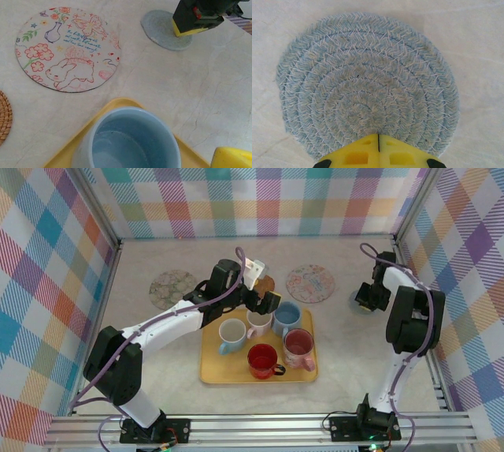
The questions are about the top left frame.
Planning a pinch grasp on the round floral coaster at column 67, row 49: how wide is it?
17.1 cm.
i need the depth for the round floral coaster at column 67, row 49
36.5 cm.
